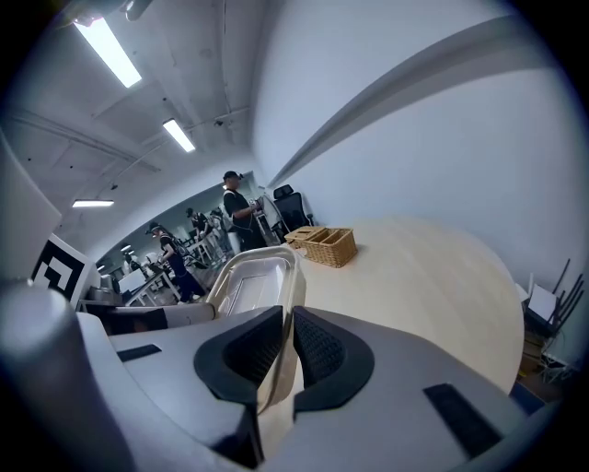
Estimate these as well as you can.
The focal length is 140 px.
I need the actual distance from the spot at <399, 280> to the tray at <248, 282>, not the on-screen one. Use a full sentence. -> Going straight from the spot at <399, 280> to the tray at <248, 282> covers 34.6 cm.
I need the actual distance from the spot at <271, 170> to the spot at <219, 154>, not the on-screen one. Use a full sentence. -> Going straight from the spot at <271, 170> to the spot at <219, 154> covers 189.6 cm.
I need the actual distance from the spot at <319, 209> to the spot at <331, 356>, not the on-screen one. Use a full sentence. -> Going straight from the spot at <319, 209> to the spot at <331, 356> covers 203.1 cm.
